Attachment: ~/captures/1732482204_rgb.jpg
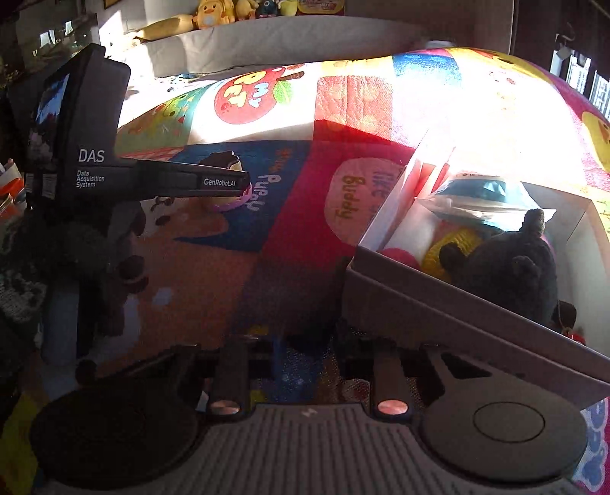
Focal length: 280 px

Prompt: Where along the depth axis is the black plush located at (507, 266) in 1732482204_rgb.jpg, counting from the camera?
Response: 0.126 metres

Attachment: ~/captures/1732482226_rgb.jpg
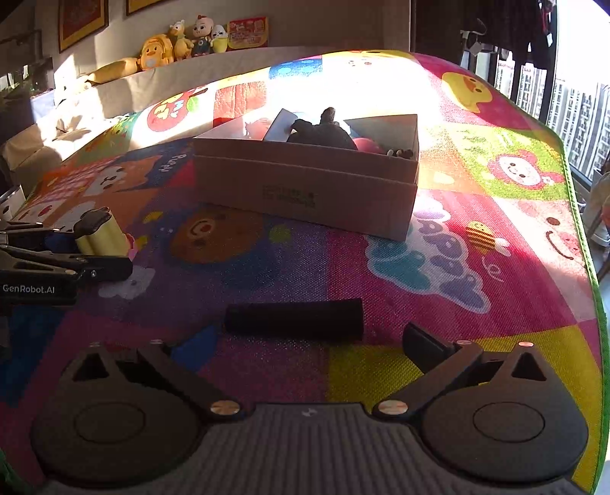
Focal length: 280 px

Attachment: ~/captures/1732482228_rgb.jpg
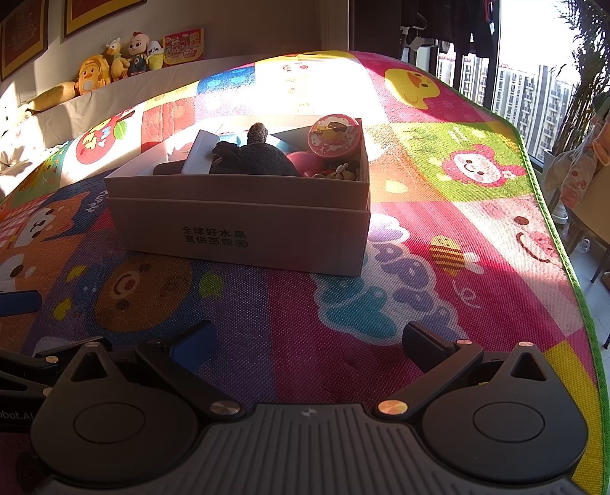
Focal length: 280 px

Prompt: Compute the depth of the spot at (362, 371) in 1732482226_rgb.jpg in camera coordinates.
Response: 0.139 metres

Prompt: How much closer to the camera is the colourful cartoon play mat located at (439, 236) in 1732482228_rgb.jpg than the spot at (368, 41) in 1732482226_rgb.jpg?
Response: 0.960 metres

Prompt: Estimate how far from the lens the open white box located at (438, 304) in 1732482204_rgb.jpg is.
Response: 0.125 metres

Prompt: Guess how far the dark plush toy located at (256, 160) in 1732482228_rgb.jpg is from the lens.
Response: 0.189 metres

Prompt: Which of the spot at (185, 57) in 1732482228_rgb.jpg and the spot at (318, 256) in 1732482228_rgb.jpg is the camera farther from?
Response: The spot at (185, 57) in 1732482228_rgb.jpg

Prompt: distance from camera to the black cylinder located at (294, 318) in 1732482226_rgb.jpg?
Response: 0.150 metres

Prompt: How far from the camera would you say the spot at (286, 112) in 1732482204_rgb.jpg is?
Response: 0.346 metres

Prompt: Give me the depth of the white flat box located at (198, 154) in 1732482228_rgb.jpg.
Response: 0.176 metres

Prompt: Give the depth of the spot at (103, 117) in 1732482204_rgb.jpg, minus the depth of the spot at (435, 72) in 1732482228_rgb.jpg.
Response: -2.910 metres

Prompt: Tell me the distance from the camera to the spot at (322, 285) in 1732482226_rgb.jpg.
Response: 0.188 metres

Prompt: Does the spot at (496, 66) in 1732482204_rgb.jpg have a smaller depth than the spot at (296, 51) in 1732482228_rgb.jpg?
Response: Yep

